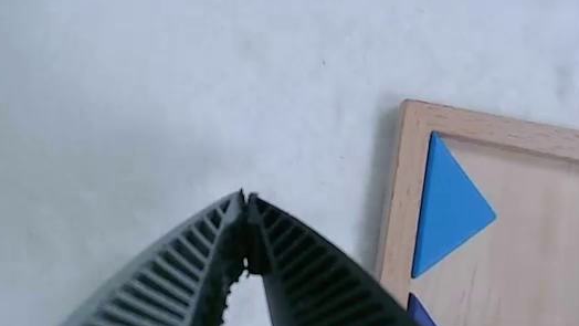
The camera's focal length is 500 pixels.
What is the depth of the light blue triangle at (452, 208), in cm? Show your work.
True size ≈ 2.3 cm
Edges: (421, 204), (496, 215)
Apparent size = √((496 − 421)² + (215 − 204)²) = 76 px
Distance = focal length × true size / apparent size = 500 × 2.3 / 76 = 15.1 cm
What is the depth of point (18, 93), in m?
0.162
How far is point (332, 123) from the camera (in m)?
0.161
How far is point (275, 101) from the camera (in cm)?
16.2
